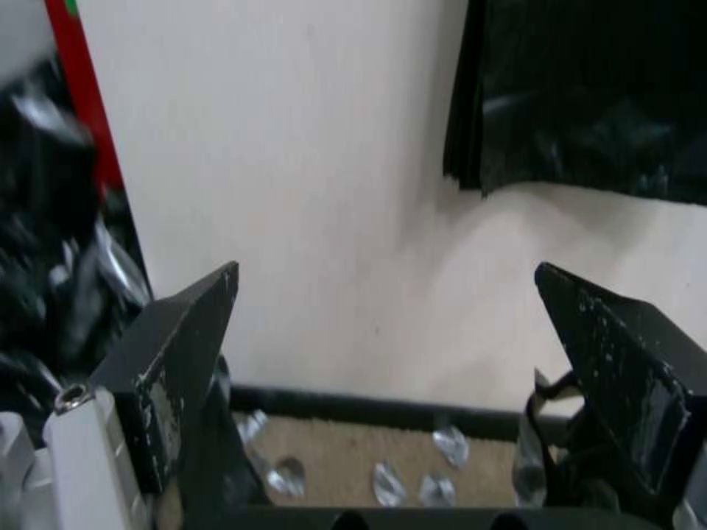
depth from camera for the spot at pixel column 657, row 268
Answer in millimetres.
Roughly 485 millimetres.

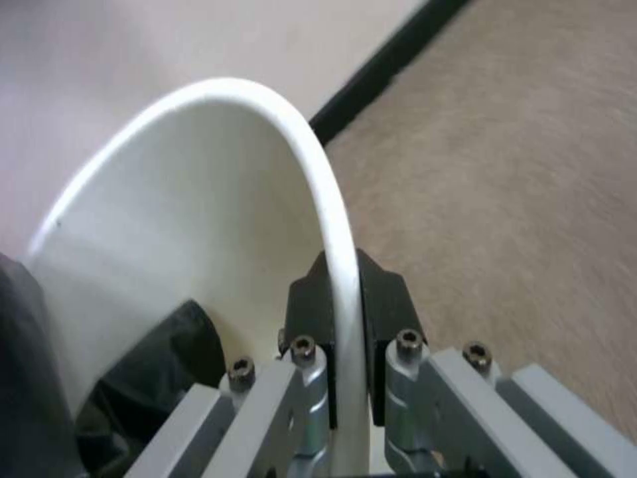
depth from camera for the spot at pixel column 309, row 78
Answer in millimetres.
Roughly 492 millimetres.

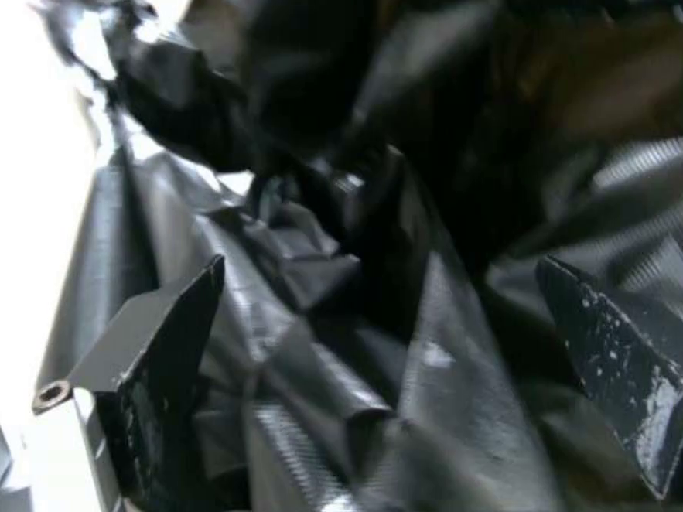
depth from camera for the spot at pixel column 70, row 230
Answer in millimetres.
Roughly 219 millimetres.

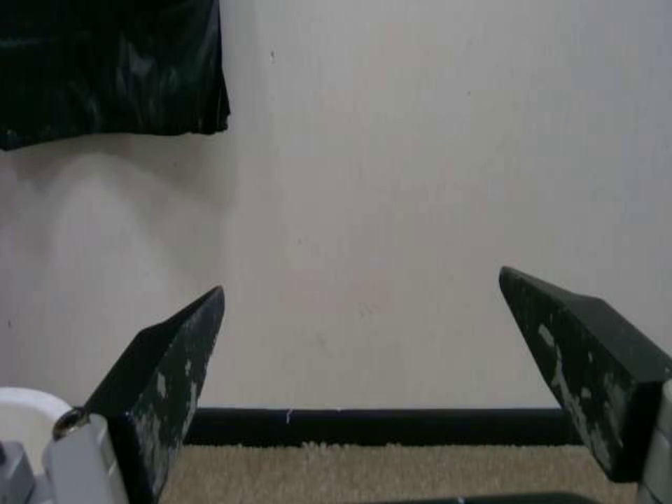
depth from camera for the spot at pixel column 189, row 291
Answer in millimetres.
Roughly 502 millimetres.

